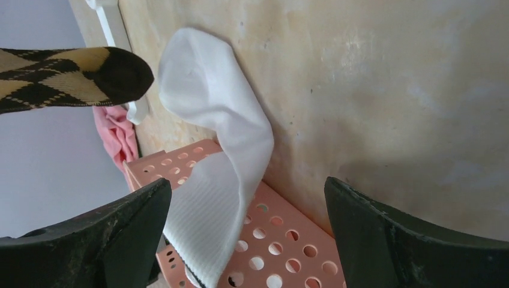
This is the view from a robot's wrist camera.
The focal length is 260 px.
To tow the brown-tan argyle sock at (101, 76) over to the white sock at (206, 93), which way should the robot drag it, left or right? right
If this photo were flipped vertically, top to bottom, would the brown-tan argyle sock at (101, 76) be on the left or right side of the white sock at (206, 93)? left
